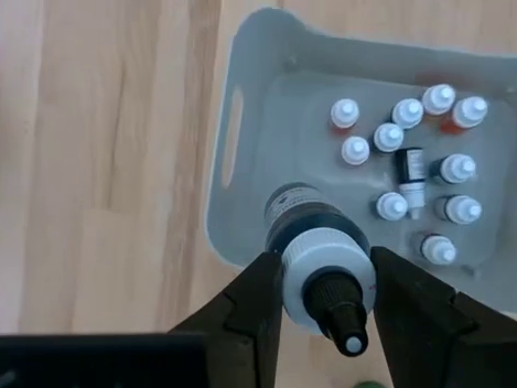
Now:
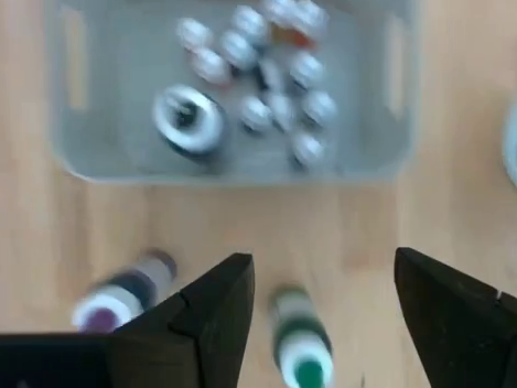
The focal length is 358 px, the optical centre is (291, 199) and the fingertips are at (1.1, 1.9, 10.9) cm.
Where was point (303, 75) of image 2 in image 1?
[451, 172]
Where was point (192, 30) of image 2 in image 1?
[344, 109]
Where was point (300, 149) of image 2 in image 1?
[432, 249]
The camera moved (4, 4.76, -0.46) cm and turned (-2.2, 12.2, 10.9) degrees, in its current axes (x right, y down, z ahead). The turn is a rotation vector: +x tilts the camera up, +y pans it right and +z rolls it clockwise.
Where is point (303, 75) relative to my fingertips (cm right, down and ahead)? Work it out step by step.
Same point in image 1: (451, 172)
Lens distortion: small
Corrected for the turn = (451, 172) rotated by (2.2, -12.2, -10.9) degrees = (359, 139)
Shift in y = 139 - 75 = 64 px
Pixels from centre = 139 - 199 = -60 px
Depth = (focal length * move down - pixels from centre * move ahead) / shift = (358 * 4.76 - (-60) * (-0.46)) / 64 = (1704.08 - 27.6) / 64 = 1676.48 / 64 = 26.2 cm
Right of the camera = (x - centre x) * depth / focal length = (303 - 291) * 26.2 / 358 = 0.9 cm
Down from the camera = (y - centre y) * depth / focal length = (75 - 199) * 26.2 / 358 = -9.1 cm
Offset = (right, down, depth) - fingertips = (0.9, -9.1, 26.2) - (1.1, 1.9, 10.9) = (-0.2, -11.0, 15.3) cm
Would closing now pinch that exact spot? no
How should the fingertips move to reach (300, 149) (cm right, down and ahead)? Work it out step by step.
Same point in image 1: (432, 249)
Lens distortion: small
Corrected for the turn = (432, 249) rotated by (2.2, -12.2, -10.9) degrees = (355, 214)
Shift in y = 214 - 149 = 65 px
Pixels from centre = 214 - 199 = 15 px
Depth = (focal length * move down - pixels from centre * move ahead) / shift = (358 * 4.76 - 15 * (-0.46)) / 65 = (1704.08 - (-6.9)) / 65 = 1710.98 / 65 = 26.3 cm
Right of the camera = (x - centre x) * depth / focal length = (300 - 291) * 26.3 / 358 = 0.7 cm
Down from the camera = (y - centre y) * depth / focal length = (149 - 199) * 26.3 / 358 = -3.7 cm
Offset = (right, down, depth) - fingertips = (0.7, -3.7, 26.3) - (1.1, 1.9, 10.9) = (-0.4, -5.6, 15.4) cm
Would closing now pinch that exact spot? no
